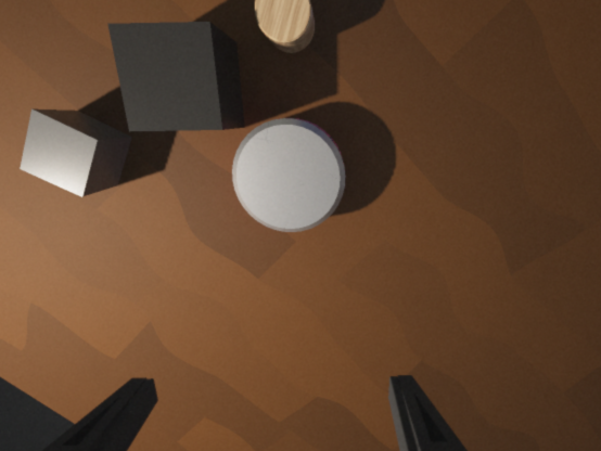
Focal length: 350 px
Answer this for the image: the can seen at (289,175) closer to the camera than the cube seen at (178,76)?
nope
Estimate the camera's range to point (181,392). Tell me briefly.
0.377 meters, roughly.
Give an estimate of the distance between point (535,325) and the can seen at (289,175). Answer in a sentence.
It's about 0.277 meters.
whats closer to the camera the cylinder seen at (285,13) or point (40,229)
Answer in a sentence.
It looks like the cylinder seen at (285,13) is nearer.
